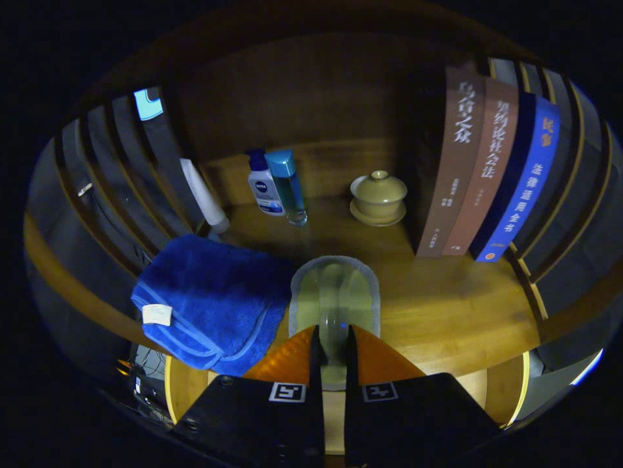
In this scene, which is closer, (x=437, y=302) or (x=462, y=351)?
(x=462, y=351)

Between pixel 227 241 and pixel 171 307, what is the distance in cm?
18.0

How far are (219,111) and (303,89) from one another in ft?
0.470

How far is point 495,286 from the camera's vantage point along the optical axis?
0.192 meters

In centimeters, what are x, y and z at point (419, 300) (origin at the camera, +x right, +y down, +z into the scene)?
(12.4, 8.8, 21.4)

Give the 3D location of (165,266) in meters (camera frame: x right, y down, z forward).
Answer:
(-0.187, 0.044, 0.221)

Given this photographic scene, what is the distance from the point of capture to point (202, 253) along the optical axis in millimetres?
239

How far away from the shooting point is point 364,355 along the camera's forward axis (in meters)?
0.090

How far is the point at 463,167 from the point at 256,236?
315 mm

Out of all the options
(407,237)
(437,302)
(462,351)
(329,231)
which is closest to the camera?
(462,351)

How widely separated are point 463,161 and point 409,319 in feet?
0.644

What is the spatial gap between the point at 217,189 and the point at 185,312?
302 millimetres

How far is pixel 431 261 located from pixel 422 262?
0.014 meters

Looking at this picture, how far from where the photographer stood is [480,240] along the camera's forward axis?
211 mm

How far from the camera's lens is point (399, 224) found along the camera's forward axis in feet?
1.018

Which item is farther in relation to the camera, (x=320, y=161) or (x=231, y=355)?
(x=320, y=161)

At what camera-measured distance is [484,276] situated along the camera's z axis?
0.685 feet

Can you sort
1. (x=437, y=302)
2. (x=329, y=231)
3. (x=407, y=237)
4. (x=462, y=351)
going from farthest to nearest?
(x=329, y=231) → (x=407, y=237) → (x=437, y=302) → (x=462, y=351)

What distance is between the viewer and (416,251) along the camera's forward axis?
0.256 m

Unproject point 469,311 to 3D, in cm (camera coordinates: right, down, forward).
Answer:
(18.2, 10.3, 18.3)

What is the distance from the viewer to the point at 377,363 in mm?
80

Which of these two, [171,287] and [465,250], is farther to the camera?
[465,250]

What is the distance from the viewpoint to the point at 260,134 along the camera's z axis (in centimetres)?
30.8
